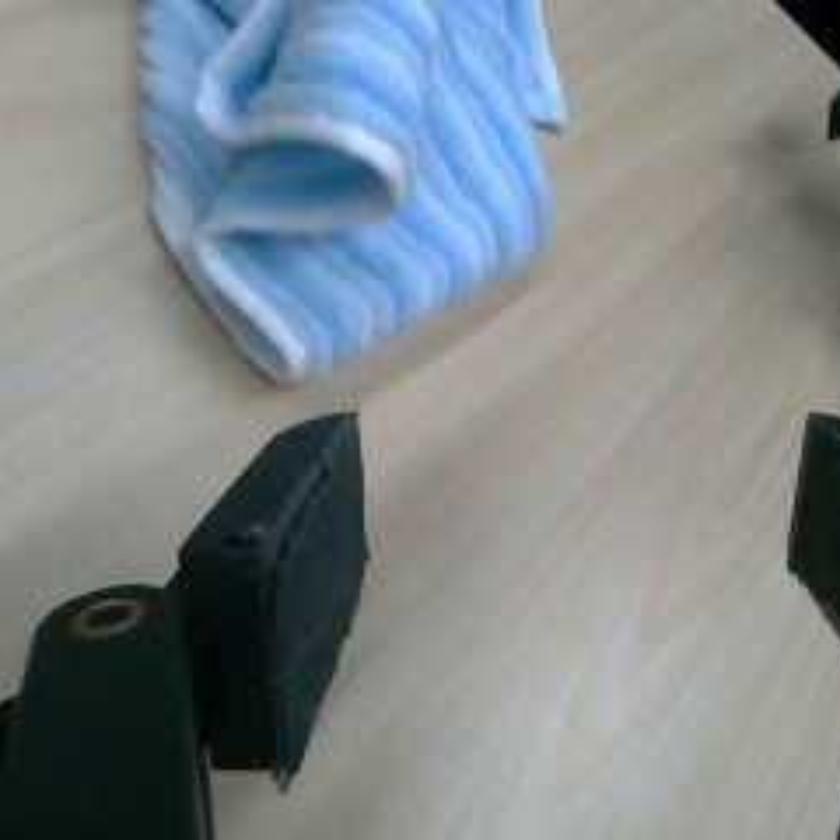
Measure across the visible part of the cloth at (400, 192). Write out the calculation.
Real span ~ 9.8 cm
Opposite edges: (155, 192), (547, 192)
Span in the image = 547 - 155 = 392 px
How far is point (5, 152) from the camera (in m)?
0.167
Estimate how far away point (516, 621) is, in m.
0.175
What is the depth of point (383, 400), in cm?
18.4
